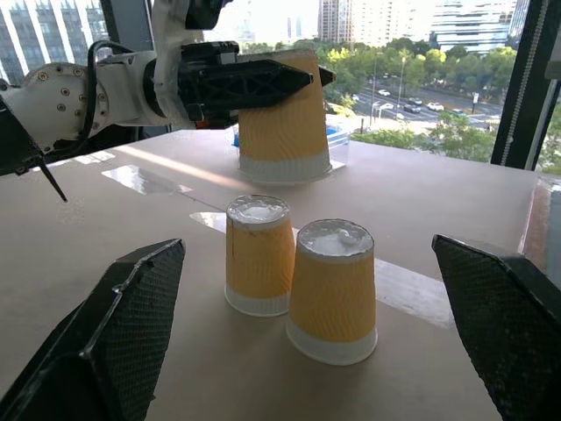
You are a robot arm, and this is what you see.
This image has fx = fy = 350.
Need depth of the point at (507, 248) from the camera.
35.4 centimeters.

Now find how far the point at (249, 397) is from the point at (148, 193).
38.8 centimeters.

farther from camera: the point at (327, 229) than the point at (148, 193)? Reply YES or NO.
NO.

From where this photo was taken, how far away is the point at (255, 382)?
23.2 centimeters.

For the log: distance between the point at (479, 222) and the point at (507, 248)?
5.5 centimeters.

